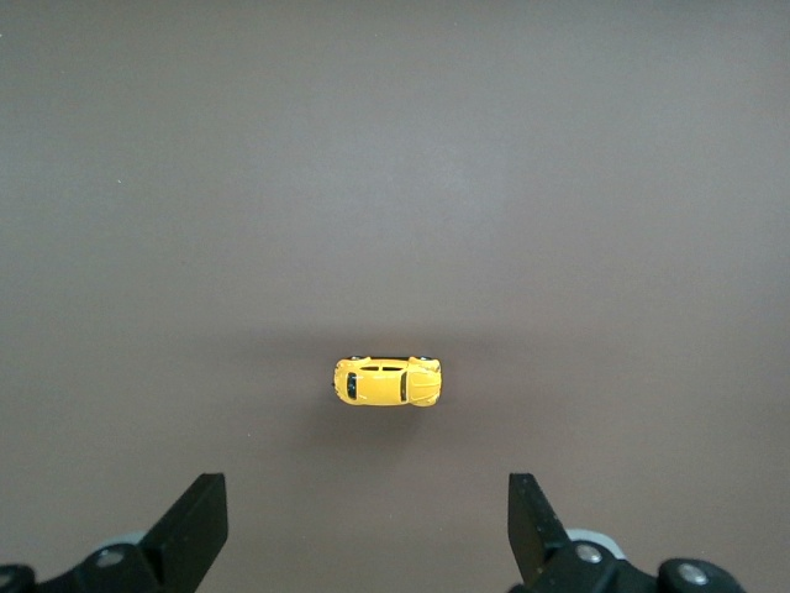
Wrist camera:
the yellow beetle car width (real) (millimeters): 45
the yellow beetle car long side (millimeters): 105
